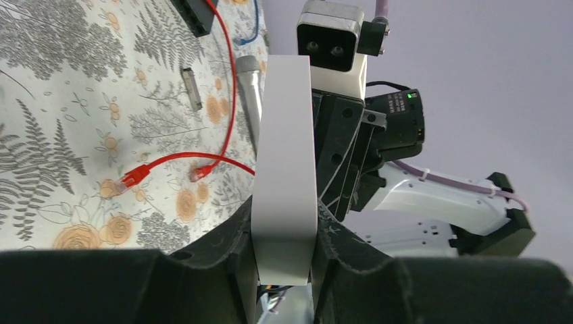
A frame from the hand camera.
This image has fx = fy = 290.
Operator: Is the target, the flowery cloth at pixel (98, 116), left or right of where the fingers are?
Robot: left
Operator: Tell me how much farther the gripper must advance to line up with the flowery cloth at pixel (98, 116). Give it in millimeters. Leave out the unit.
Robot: 123
